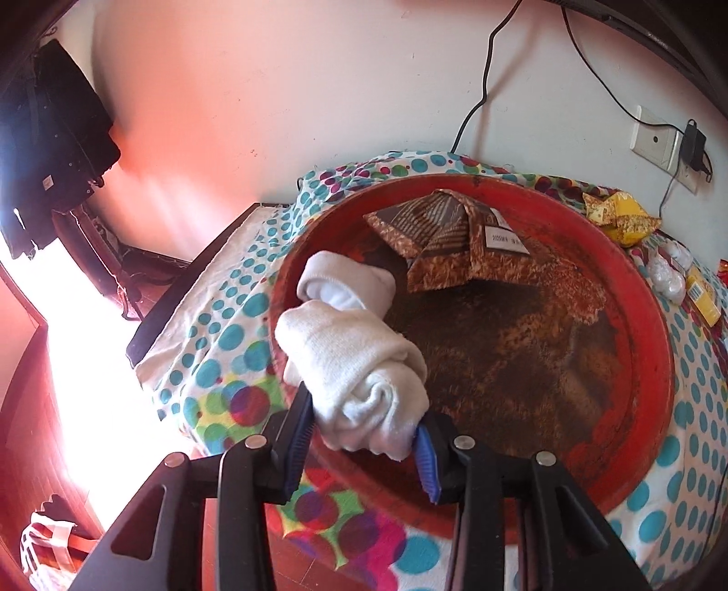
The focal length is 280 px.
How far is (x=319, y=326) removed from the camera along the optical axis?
115 mm

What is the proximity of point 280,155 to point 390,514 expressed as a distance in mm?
632

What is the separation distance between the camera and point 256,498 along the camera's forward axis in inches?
2.19

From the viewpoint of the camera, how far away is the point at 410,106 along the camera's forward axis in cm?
35.1

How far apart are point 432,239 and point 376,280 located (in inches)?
1.82

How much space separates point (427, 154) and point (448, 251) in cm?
28.4

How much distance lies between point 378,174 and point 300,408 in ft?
1.124

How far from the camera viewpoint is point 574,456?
12.0 cm

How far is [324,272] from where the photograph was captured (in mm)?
159

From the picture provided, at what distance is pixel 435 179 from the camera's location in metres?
0.267

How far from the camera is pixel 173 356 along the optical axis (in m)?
0.374

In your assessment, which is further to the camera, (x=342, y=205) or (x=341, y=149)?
(x=341, y=149)

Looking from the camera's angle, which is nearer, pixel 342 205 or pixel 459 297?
pixel 459 297

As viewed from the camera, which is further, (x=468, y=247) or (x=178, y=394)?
(x=178, y=394)

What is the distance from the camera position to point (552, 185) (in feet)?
0.969

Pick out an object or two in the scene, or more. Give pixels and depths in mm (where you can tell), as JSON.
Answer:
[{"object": "folded brown paper packet", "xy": [441, 237], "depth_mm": 165}, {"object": "white rolled towel", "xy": [350, 363], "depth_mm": 100}, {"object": "round red tray", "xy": [650, 363]}]

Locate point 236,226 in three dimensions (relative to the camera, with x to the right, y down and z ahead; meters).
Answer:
(-0.288, -0.204, 0.590)

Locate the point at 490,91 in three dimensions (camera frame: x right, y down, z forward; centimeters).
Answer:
(19.2, -32.6, 27.7)
